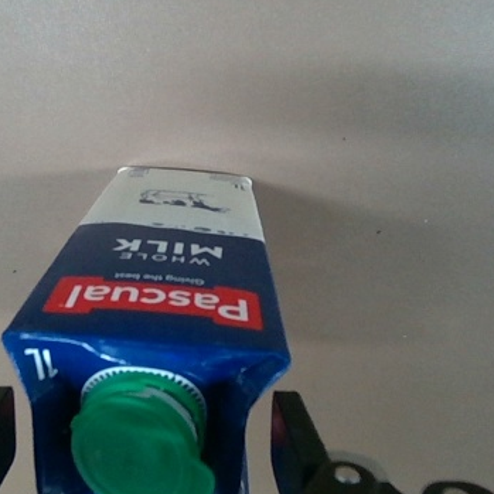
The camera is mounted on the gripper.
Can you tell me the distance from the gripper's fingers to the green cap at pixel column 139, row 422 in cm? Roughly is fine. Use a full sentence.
The gap between the jaw tips and the green cap at pixel column 139, row 422 is about 5 centimeters.
